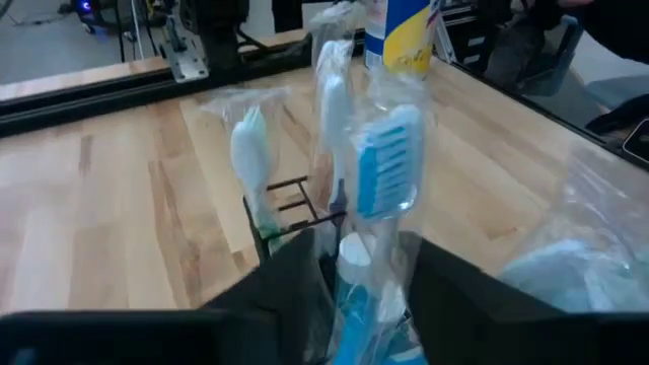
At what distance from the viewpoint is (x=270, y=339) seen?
5.3cm

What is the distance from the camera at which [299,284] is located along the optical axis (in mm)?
74

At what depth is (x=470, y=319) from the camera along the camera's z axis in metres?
0.062

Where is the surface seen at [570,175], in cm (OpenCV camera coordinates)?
(29.1, -1.2, 38.9)

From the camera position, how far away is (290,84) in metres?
0.529

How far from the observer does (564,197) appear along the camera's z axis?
14.39 inches

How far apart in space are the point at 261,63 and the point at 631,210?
1.717ft

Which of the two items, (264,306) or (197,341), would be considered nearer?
(197,341)

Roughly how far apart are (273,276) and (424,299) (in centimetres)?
3.9

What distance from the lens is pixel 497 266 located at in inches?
11.80

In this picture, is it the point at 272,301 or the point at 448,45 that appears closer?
the point at 272,301

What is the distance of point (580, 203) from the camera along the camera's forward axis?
0.360 m

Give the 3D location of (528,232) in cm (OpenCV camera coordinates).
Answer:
(20.3, 4.7, 32.9)

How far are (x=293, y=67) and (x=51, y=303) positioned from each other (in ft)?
1.482

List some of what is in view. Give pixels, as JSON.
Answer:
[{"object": "wrapped blue-bristled toothbrush", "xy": [385, 172]}]

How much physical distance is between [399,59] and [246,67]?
0.244m

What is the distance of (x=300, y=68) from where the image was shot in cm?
56.9
